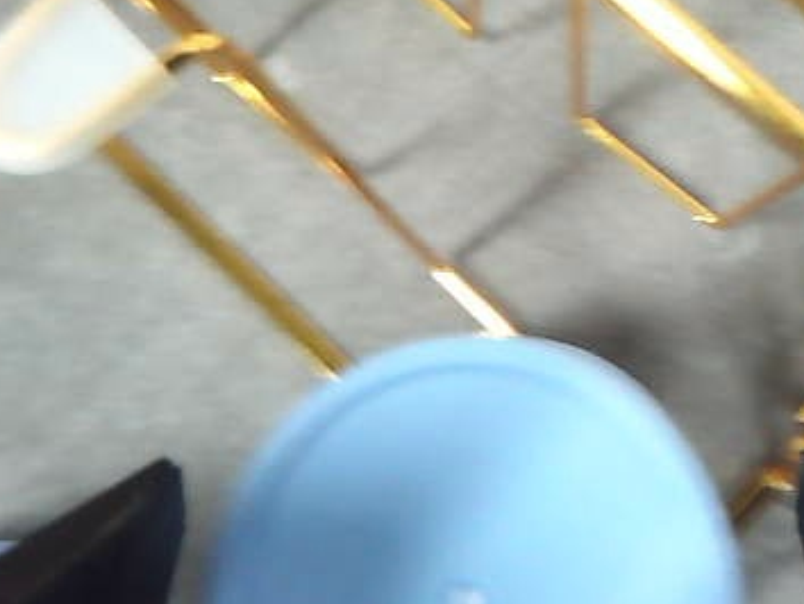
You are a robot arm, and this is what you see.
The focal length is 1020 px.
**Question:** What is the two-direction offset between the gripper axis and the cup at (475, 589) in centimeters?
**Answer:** left: 0.3 / down: 1.4

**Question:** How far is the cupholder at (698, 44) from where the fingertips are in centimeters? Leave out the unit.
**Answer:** 5.9

